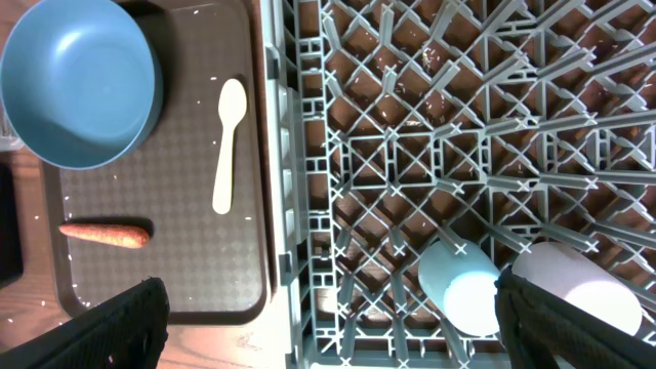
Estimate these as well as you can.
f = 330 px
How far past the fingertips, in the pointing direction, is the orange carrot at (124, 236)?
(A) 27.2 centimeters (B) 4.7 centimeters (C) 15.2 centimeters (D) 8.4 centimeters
(A)

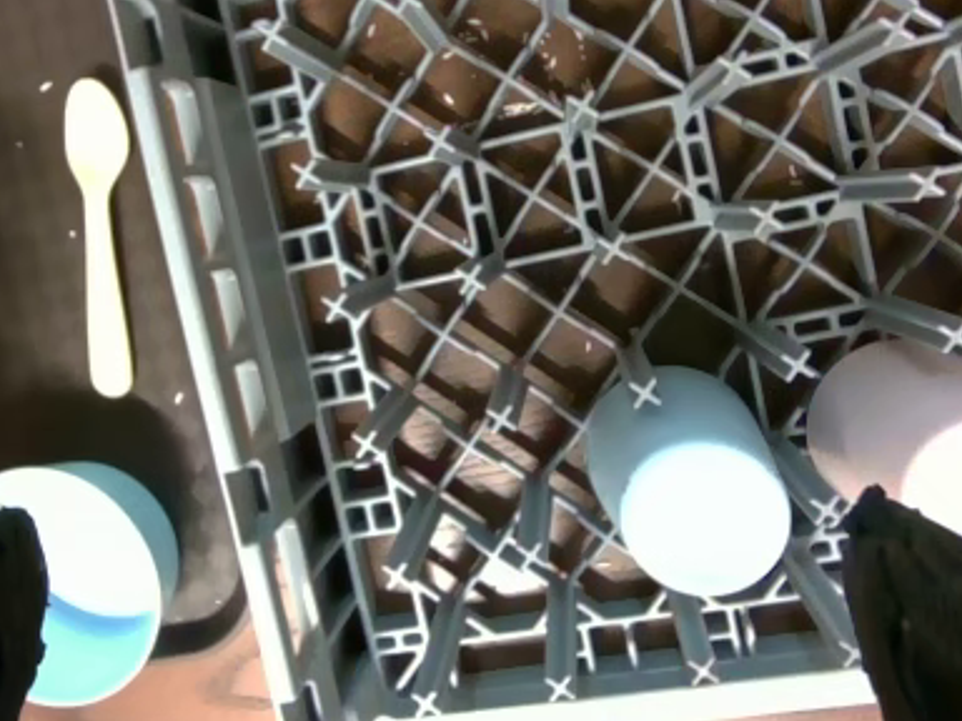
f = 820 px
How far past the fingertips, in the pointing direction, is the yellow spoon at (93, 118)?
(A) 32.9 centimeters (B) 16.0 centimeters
(A)

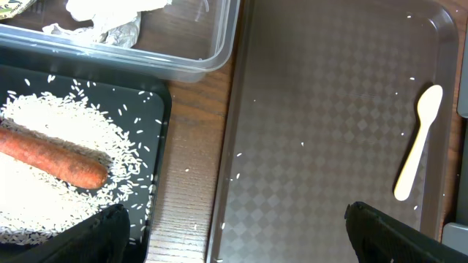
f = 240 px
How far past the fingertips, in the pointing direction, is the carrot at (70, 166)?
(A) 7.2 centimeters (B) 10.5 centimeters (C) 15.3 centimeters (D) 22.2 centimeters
(B)

